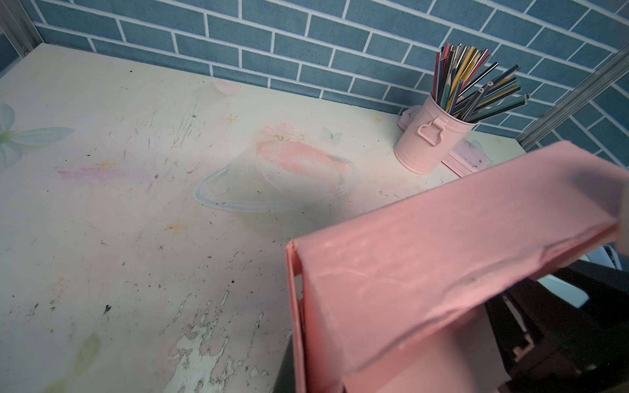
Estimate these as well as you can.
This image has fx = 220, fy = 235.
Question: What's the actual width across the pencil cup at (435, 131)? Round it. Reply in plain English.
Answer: Width-wise, the pencil cup at (435, 131) comes in at 3 inches.

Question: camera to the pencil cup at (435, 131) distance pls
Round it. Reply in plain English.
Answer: From where the picture was taken, the pencil cup at (435, 131) is about 15 inches away.

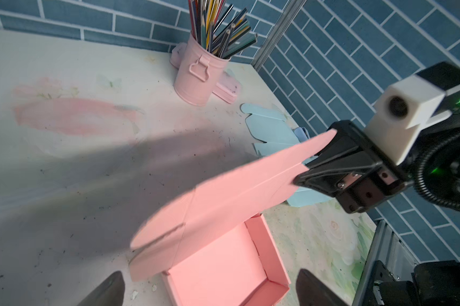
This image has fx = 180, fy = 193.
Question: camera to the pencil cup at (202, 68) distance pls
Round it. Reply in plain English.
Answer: From where the picture was taken, the pencil cup at (202, 68) is about 15 inches away.

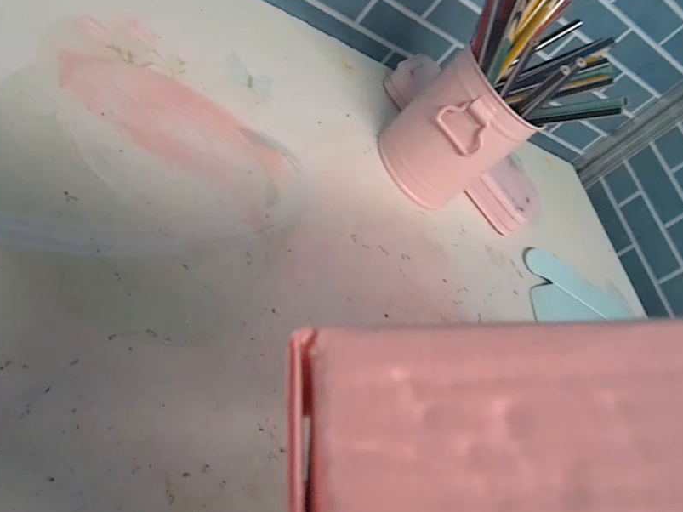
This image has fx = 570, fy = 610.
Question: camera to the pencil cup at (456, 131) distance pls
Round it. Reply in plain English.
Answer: From where the picture was taken, the pencil cup at (456, 131) is about 19 inches away.

